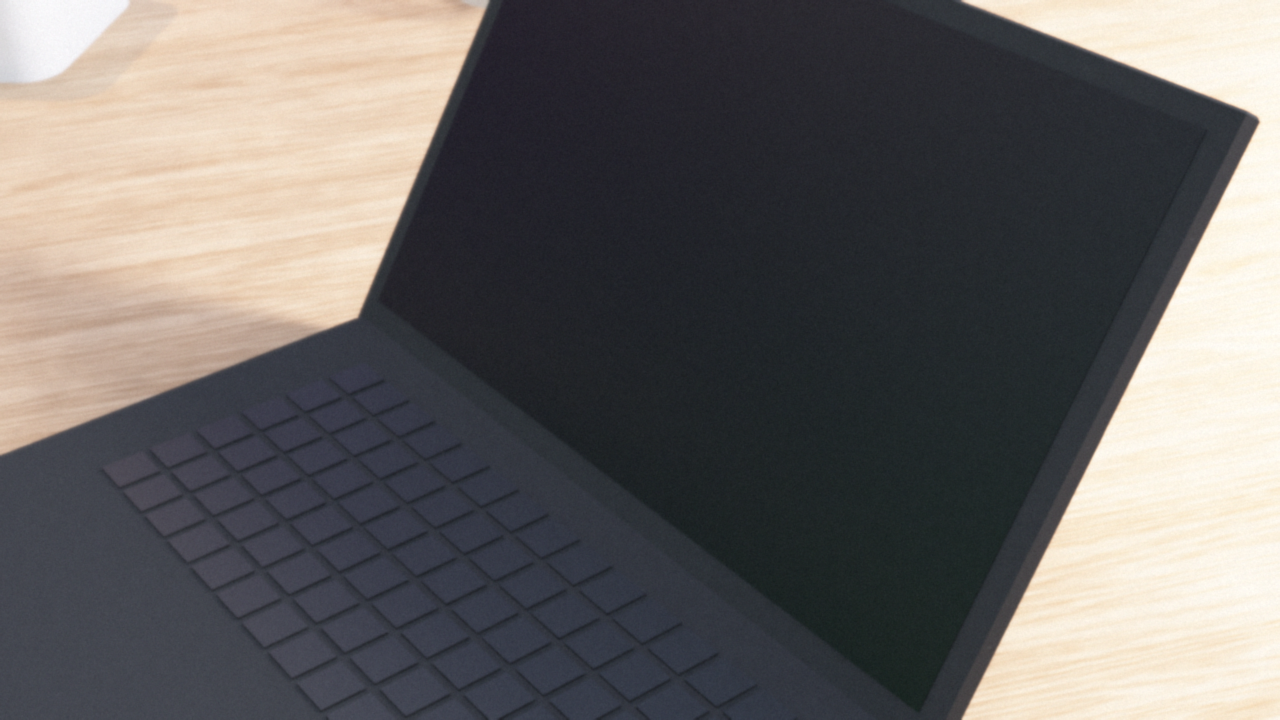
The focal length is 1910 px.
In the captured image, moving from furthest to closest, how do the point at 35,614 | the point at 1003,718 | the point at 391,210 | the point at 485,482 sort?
the point at 391,210 → the point at 485,482 → the point at 35,614 → the point at 1003,718

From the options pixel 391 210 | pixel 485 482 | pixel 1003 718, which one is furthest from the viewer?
pixel 391 210

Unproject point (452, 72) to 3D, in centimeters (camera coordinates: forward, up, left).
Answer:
(102.9, 15.5, 10.1)

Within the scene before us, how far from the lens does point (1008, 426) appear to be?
55.9 centimetres

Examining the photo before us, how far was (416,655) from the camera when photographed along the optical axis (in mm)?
608

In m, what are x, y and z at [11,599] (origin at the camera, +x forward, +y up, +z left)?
(0.642, -0.081, 0.211)

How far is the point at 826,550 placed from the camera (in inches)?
23.55

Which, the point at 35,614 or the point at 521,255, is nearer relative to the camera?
the point at 35,614

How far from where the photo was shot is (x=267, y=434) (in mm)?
717

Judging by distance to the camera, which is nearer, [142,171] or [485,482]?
[485,482]

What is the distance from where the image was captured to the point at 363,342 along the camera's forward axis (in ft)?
2.535

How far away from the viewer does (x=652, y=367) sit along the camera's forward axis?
66.6 cm

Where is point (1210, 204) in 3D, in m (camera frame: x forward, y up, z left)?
(0.530, 0.043, -0.159)

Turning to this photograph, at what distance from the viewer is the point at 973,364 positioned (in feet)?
1.875

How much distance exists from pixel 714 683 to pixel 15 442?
12.40 inches

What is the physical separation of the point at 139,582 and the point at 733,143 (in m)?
0.252

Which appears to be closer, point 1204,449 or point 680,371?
point 680,371

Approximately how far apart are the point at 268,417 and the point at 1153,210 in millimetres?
349

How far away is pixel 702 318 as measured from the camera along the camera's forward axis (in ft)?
2.143

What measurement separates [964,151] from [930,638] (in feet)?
0.489

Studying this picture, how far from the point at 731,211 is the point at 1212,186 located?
0.584 feet

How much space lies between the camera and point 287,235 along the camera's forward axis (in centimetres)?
87.9

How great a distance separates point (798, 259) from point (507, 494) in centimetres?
13.8
